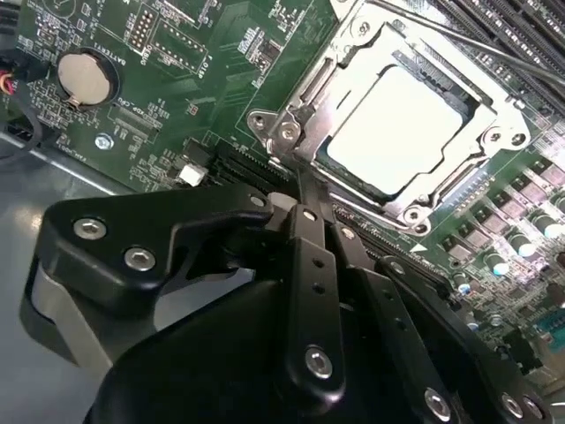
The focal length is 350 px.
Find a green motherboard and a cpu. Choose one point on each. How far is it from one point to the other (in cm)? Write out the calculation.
Green motherboard: at (204, 79), depth ≈ 14.2 cm
Cpu: at (397, 132), depth ≈ 14.1 cm
Gap across the image ≈ 8.1 cm
Depth gap = 14.2 - 14.1 = 0.1 cm
Straight-line distance = √(gap across the image² + depth gap²) = √(8.1² + 0.1²) = 8.1 cm
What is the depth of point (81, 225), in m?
0.07
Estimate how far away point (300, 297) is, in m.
0.08
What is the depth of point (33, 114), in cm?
14.0
